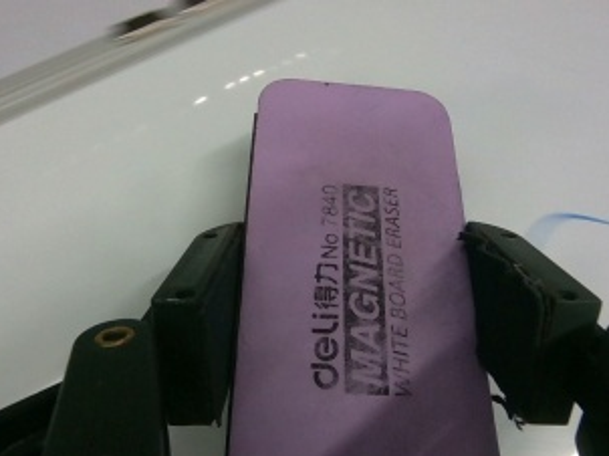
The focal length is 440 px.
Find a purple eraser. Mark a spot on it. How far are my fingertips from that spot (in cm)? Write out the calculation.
Where the fingertips would meet: at (349, 271), depth ≈ 11.4 cm
Purple eraser: at (361, 396), depth ≈ 7.7 cm
Forward = object depth - fingertip depth = 7.7 - 11.4 = -3.7 cm
Right of the fingertips ≈ -0.1 cm
Down from the fingertips ≈ 1.9 cm
Straight-line distance = √(forward² + right² + down²) = √((-3.7)² + (-0.1)² + 1.9²) = 4.2 cm
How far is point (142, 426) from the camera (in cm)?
5.0
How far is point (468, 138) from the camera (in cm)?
14.9
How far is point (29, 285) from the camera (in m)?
0.120
